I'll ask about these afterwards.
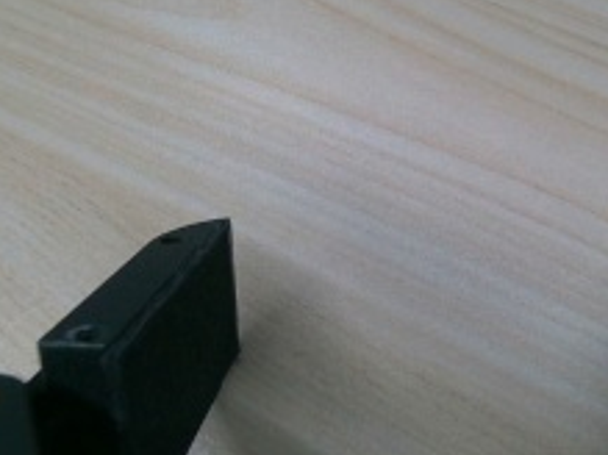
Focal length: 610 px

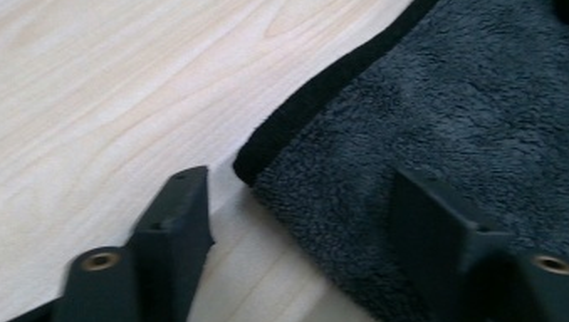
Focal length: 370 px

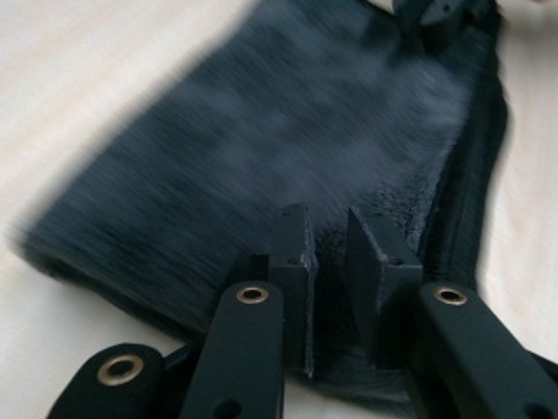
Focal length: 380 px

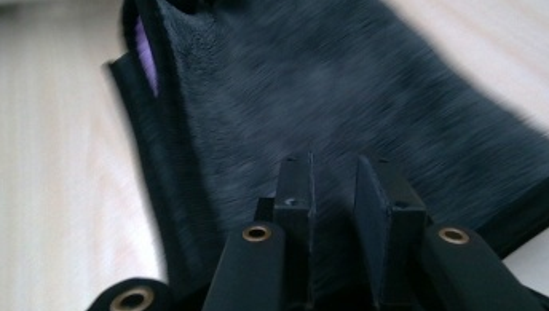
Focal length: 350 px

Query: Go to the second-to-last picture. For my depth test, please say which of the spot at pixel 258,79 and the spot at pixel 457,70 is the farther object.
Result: The spot at pixel 457,70.
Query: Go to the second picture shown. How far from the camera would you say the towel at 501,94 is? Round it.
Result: 5 in.
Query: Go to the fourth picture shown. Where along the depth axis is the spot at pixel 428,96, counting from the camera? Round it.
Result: 6 in.
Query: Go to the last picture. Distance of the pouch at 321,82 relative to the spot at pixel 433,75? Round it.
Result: 2 in.
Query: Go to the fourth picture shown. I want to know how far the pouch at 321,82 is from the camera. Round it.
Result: 7 in.
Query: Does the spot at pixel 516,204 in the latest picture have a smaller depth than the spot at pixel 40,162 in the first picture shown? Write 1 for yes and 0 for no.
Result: 1
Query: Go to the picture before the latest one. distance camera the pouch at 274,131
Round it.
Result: 7 in.
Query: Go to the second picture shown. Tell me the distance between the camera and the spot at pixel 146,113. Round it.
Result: 5 in.
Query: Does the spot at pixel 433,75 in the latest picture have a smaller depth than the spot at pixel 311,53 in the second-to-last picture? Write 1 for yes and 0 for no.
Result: 1
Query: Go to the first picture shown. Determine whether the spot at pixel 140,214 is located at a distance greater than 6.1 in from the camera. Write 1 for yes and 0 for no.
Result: 0
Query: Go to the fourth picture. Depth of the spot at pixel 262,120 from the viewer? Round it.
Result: 7 in.
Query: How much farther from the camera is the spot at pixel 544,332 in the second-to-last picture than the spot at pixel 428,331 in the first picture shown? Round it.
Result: 2 in.
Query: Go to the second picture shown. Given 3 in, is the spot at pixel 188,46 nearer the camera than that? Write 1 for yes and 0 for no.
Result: 0
